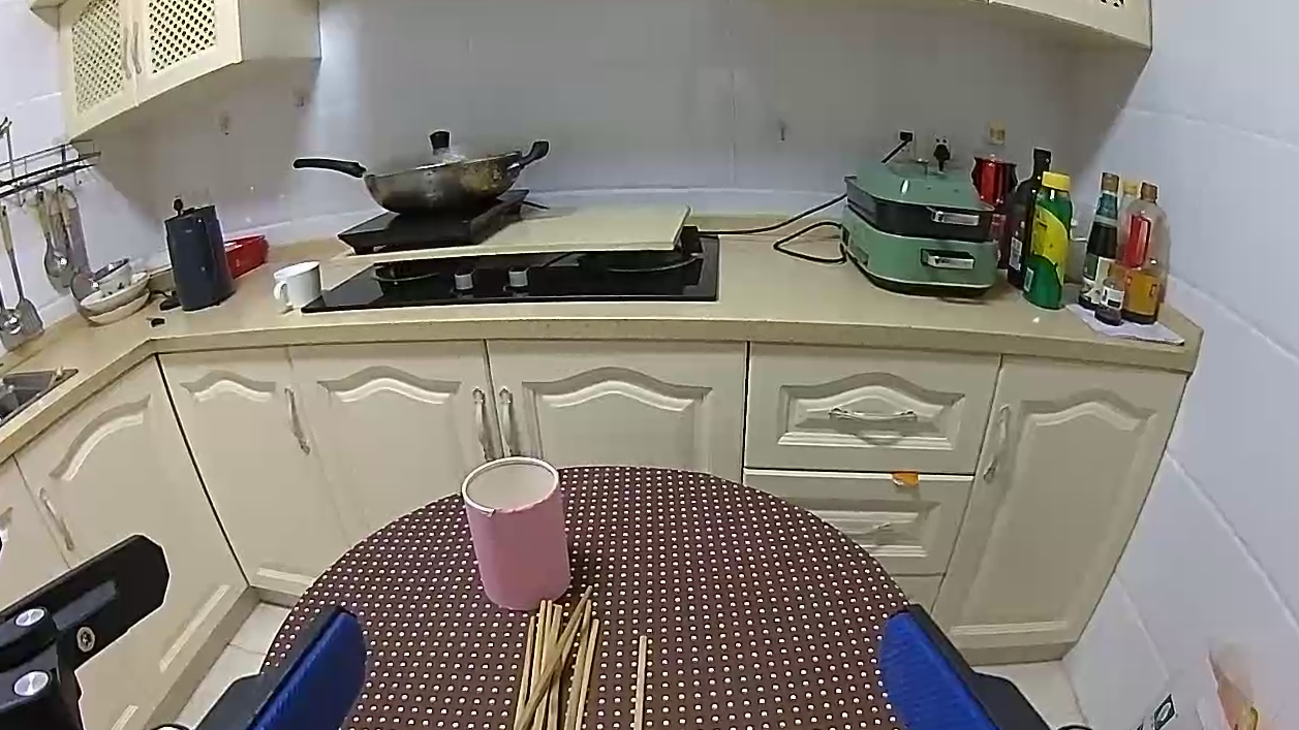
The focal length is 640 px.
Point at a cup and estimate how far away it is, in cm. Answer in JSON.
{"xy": [515, 531], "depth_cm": 49.4}
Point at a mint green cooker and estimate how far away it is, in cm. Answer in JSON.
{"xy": [922, 235], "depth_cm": 90.9}
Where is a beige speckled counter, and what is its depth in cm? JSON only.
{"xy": [831, 306], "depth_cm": 93.0}
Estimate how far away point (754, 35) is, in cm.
115.2
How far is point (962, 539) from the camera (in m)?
1.024
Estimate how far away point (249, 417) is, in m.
1.150
